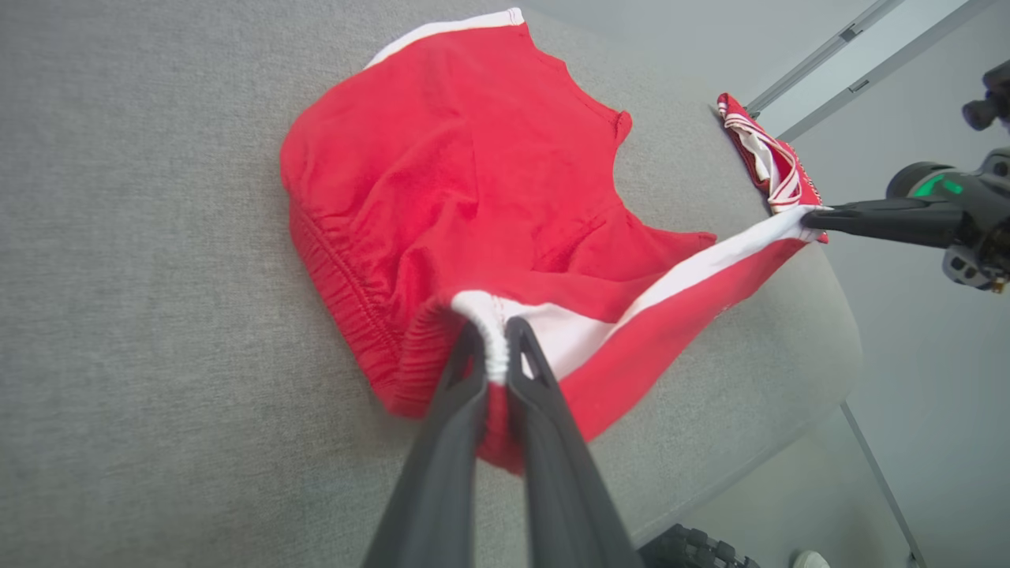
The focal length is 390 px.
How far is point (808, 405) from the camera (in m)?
0.358
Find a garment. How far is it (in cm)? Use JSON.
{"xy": [464, 223], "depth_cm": 20.0}
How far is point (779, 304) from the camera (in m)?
0.398
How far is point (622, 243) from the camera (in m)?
0.277
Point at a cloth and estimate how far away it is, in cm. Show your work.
Position in the image: (779, 178)
Edge pixels: (745, 164), (784, 142)
Size in pixels = √((784 − 745)² + (164 − 142)²) = 45 px
Real size ≈ 5.1 cm
Distance from the camera = focal length × real size ÷ size in pixels = 390 × 5.1 ÷ 45 = 44.2 cm
